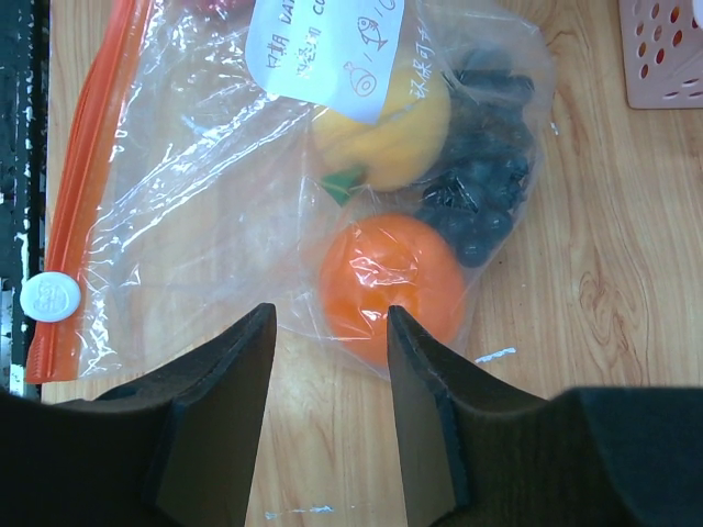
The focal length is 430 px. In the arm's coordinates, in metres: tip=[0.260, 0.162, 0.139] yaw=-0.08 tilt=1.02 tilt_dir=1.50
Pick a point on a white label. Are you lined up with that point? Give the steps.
White label: at (321, 52)
Going straight down, the gripper lands at: (337, 319)
Gap right in the picture ≈ -0.003 m
Gap up in the picture ≈ 0.090 m
Picture right, in the arm's axes = (cos(yaw), sin(yaw)) = (cos(-0.08), sin(-0.08)) = (0.997, -0.080)
Picture up, in the arm's axes = (-sin(yaw), cos(yaw)) = (0.080, 0.997)
Move = gap right × picture right + gap up × picture up = -0.003 × (0.997, -0.080) + 0.090 × (0.080, 0.997) = (0.004, 0.090) m
Goal = tip + move = (0.260, 0.162) + (0.004, 0.090) = (0.264, 0.252) m
Distance to move = √(0.004² + 0.090²) = 0.090 m
Lined up (within 0.02 m)? 0.090 ≥ 0.02, so no
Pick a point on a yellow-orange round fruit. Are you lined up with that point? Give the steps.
Yellow-orange round fruit: at (389, 260)
Going straight down, the gripper lands at: (337, 319)
Gap right in the picture ≈ 0.027 m
Gap up in the picture ≈ 0.029 m
Picture right, in the arm's axes = (cos(yaw), sin(yaw)) = (cos(-0.08), sin(-0.08)) = (0.997, -0.080)
Picture up, in the arm's axes = (-sin(yaw), cos(yaw)) = (0.080, 0.997)
Move = gap right × picture right + gap up × picture up = 0.027 × (0.997, -0.080) + 0.029 × (0.080, 0.997) = (0.029, 0.027) m
Goal = tip + move = (0.260, 0.162) + (0.029, 0.027) = (0.289, 0.189) m
Distance to move = √(0.029² + 0.027²) = 0.040 m
Lined up (within 0.02 m)? 0.040 ≥ 0.02, so no
